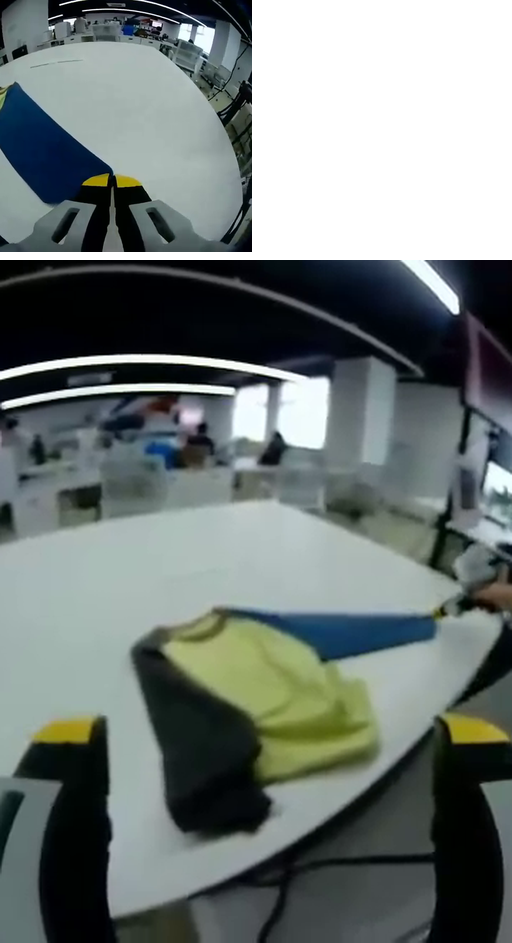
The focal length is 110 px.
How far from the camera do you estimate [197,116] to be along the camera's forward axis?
21.1cm

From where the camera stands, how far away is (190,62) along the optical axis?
1.532 m

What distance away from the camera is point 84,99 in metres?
0.198

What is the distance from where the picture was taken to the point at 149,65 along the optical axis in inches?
14.57

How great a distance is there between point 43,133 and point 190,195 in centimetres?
23.1

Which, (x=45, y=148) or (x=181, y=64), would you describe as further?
(x=181, y=64)

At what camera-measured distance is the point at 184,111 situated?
0.212 m

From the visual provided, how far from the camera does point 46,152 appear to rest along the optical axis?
0.119m

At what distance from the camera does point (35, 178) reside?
0.093 metres

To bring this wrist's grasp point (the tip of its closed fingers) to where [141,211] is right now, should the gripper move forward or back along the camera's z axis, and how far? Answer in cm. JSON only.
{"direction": "back", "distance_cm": 7.7}

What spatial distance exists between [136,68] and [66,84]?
0.224m

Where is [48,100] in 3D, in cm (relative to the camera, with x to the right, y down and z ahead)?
(-16.0, -5.3, 18.5)

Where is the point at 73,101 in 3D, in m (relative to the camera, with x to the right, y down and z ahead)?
(-0.099, -0.047, 0.190)

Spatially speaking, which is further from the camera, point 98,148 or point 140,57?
point 140,57

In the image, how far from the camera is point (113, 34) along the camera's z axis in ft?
4.010

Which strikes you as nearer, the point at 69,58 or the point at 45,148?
the point at 45,148

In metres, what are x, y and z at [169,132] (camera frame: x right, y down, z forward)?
(0.072, 0.010, 0.171)

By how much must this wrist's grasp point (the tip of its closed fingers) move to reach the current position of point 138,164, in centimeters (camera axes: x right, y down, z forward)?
(2.0, -0.8, 0.3)

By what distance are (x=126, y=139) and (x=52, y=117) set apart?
12.9 cm

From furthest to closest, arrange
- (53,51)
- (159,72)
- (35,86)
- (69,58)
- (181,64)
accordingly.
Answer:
(181,64)
(53,51)
(69,58)
(159,72)
(35,86)

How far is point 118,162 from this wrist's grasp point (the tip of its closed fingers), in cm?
1.3

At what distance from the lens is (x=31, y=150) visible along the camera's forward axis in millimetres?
114

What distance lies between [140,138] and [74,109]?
122 mm

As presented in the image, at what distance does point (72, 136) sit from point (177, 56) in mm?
2098

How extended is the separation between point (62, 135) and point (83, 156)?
0.047 metres

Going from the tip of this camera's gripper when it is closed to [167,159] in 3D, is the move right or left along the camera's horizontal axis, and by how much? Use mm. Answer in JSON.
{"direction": "right", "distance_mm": 61}

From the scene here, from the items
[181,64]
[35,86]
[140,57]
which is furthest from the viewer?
[181,64]
